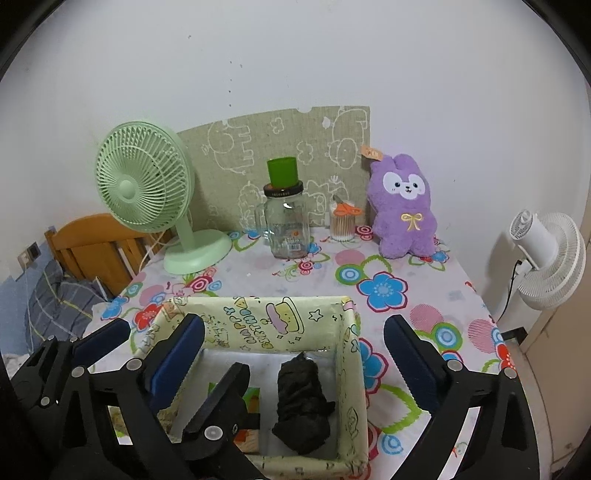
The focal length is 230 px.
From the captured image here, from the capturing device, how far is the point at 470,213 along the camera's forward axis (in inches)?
18.72

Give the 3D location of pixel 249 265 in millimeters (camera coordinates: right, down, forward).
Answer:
(-87, 24, 441)

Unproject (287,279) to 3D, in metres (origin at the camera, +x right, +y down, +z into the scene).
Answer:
(-0.011, 0.046, 0.389)

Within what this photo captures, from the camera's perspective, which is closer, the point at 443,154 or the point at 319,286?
the point at 319,286

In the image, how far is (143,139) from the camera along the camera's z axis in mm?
259

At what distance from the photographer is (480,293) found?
2.004 ft

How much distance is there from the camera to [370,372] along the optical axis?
224 mm

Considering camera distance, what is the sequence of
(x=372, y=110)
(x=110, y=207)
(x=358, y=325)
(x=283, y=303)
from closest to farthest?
(x=283, y=303)
(x=358, y=325)
(x=110, y=207)
(x=372, y=110)

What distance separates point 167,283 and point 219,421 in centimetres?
40.8

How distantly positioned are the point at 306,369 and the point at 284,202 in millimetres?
268

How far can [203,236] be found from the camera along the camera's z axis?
0.518 m

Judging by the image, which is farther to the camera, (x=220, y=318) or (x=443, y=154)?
(x=443, y=154)

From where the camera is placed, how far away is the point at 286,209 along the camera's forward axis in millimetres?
386

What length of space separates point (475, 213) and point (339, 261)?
17.33 inches

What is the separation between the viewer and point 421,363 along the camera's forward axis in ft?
0.232

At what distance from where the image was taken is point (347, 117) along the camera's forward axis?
41.0 cm

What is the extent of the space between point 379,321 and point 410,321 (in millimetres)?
46

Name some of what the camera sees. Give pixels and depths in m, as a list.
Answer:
- floral table [259,270]: 0.423 m
- green fan [142,174]: 0.282 m
- yellow box [347,355]: 0.160 m
